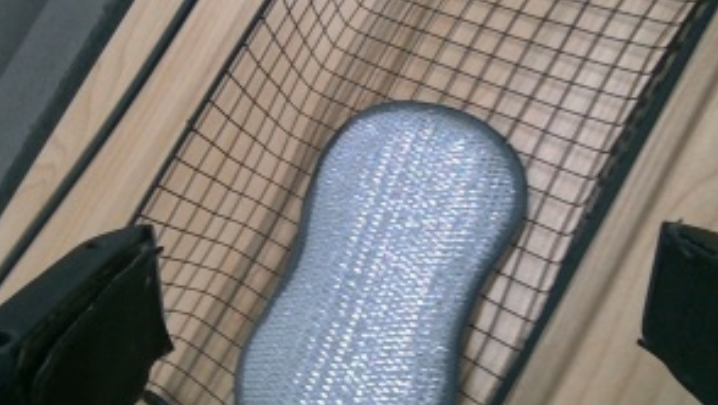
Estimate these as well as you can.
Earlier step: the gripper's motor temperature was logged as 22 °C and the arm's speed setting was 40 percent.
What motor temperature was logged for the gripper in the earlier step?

The gripper's motor temperature was logged as 22 °C.

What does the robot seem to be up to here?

It seems to be picking up a silvery scrubbing sponge from a wire basket or placing it there.

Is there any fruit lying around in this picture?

No, there isn't.

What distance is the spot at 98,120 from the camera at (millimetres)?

330 mm

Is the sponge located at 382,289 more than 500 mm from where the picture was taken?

no

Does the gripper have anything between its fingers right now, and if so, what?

Nothing, it looks open and empty.

